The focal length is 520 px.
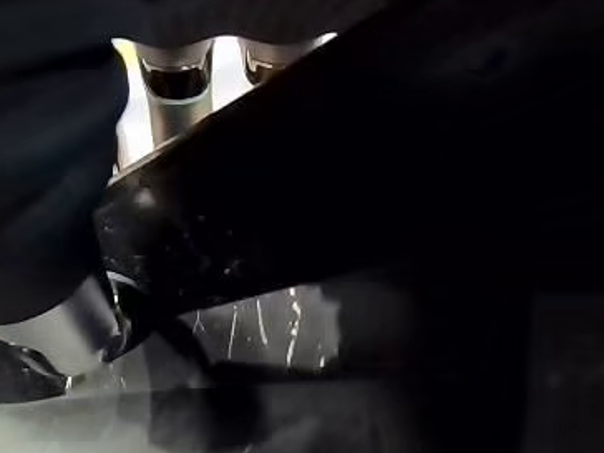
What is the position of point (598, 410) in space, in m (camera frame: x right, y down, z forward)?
(0.046, 0.029, 0.084)

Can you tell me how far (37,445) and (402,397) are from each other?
0.097 meters

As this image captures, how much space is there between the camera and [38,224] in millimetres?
67

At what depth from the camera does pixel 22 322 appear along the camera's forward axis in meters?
0.081

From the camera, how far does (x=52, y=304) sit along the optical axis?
0.262 feet

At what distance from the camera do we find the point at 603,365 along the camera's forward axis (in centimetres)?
8.9

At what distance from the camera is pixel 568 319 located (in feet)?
0.314

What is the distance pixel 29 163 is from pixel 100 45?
0.051 ft

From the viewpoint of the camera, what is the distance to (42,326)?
84 millimetres

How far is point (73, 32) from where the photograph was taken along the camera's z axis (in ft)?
0.167

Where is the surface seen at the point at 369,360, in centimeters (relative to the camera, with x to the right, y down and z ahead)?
(1.3, 2.7, 10.5)

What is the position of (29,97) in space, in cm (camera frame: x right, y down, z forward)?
(-2.8, -1.3, 5.3)

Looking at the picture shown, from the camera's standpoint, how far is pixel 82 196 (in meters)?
0.069

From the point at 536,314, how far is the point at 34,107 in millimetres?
88

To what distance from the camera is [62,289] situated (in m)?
0.079
